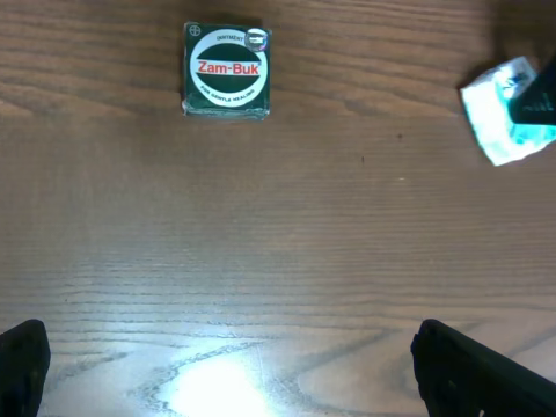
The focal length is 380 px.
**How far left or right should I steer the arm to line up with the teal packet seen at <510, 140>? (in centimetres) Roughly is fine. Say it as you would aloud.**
Right: twenty-three centimetres

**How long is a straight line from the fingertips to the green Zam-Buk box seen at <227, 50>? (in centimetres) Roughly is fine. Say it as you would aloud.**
Twenty-three centimetres

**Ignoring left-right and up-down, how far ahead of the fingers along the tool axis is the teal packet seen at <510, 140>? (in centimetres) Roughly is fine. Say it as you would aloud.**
Twenty-three centimetres

